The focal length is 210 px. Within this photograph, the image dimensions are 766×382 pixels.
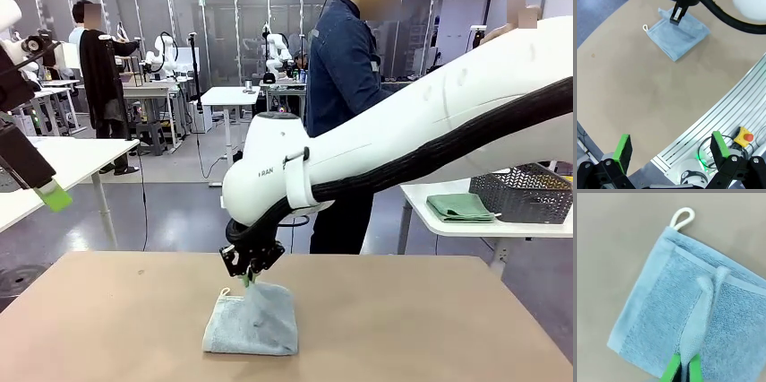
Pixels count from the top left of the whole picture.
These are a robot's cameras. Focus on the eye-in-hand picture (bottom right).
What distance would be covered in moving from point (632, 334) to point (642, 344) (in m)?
0.019

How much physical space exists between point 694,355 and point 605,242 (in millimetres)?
194

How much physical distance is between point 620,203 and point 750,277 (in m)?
0.185

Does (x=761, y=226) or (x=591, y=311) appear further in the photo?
(x=591, y=311)

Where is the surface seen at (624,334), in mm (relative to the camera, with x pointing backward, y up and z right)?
(-274, -62, -64)

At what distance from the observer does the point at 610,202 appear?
10.01 inches

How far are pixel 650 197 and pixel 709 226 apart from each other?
80 millimetres

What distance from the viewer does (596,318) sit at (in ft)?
0.925

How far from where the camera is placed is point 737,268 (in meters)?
0.235

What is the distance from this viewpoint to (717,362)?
0.813 ft

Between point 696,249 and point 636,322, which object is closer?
point 696,249

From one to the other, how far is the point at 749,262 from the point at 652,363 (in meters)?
0.181

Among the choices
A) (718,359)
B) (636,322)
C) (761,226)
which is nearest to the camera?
(761,226)

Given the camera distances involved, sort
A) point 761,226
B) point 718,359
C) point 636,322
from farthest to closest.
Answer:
1. point 636,322
2. point 718,359
3. point 761,226

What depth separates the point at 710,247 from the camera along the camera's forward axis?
0.240m

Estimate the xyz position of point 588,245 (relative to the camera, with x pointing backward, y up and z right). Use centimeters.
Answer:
(-26.8, 5.8, -11.3)

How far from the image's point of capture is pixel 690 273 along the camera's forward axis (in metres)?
0.245

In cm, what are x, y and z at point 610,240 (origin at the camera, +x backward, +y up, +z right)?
(-26.1, 6.1, -8.0)

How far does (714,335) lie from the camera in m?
0.243

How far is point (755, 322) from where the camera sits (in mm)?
235

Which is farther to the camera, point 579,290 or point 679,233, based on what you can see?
point 579,290

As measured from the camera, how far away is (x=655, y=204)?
0.244 metres
